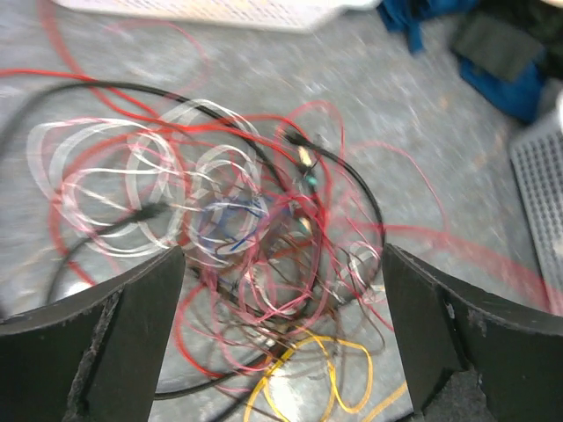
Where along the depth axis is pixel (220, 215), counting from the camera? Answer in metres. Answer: 0.356 m
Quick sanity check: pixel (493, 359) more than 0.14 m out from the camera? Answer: no
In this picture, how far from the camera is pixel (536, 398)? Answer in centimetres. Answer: 6.1 cm
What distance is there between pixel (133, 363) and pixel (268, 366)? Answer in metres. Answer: 0.273 m
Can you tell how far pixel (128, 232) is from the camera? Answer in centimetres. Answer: 32.6 cm
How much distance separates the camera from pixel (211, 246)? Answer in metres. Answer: 0.349 m
